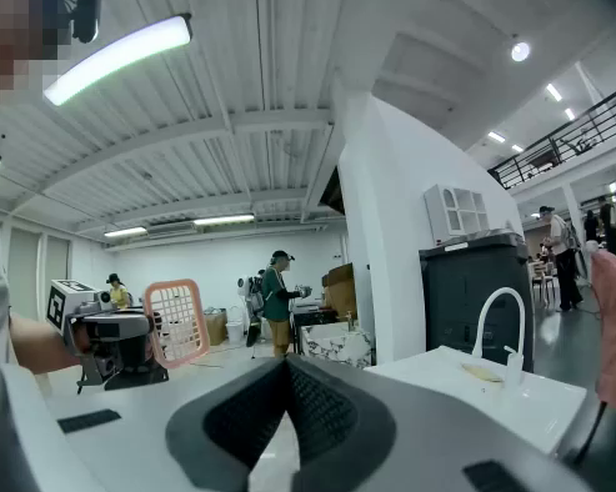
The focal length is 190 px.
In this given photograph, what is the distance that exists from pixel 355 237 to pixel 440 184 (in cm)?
151.1

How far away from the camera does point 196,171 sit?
7.916 ft

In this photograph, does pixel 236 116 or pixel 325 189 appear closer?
pixel 236 116

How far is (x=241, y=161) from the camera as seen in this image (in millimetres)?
2428

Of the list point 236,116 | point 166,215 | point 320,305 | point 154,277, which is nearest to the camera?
point 236,116

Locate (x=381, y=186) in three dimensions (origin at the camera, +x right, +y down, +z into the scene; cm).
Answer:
(45.8, -36.9, 112.6)

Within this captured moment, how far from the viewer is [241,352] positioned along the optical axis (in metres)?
2.89

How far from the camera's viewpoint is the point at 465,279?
832 millimetres

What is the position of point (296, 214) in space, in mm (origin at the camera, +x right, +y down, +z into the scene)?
(-244, -711, 4173)

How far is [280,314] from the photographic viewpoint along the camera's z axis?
2231 mm

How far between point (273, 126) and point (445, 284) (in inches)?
76.33

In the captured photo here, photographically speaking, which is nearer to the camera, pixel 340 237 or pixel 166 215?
pixel 166 215

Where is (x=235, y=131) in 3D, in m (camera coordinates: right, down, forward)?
(-0.699, -1.159, 1.664)

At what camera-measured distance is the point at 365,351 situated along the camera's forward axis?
3.942ft

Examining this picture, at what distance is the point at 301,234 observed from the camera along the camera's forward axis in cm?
444.0

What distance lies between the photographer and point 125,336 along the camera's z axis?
0.15 m

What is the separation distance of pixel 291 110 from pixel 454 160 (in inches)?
100.98

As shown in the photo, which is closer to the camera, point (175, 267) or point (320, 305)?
point (320, 305)

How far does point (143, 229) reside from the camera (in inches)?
124.00

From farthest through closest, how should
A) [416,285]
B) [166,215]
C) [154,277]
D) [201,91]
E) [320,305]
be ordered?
[154,277] > [166,215] > [320,305] > [201,91] > [416,285]

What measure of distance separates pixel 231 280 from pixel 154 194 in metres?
2.39

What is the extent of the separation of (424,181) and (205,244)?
14.471 feet

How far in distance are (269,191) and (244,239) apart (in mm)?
1451
